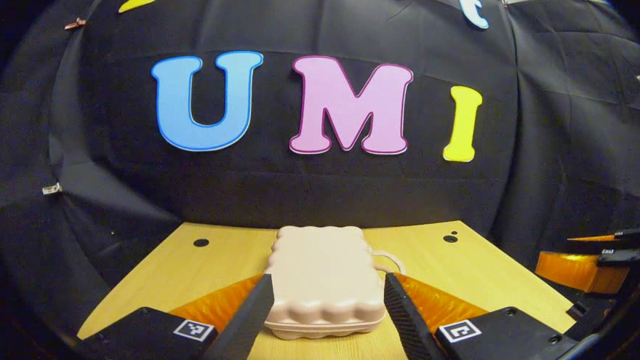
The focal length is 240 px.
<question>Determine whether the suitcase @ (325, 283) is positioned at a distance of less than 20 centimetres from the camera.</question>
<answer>Nope.</answer>
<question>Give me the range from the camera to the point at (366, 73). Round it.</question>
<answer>Around 59 centimetres.</answer>
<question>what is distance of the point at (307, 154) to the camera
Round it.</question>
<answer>Around 65 centimetres.</answer>
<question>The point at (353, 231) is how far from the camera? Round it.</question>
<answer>Around 58 centimetres.</answer>
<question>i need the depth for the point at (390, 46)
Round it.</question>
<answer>Around 58 centimetres.</answer>
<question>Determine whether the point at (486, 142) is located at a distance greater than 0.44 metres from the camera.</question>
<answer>Yep.</answer>
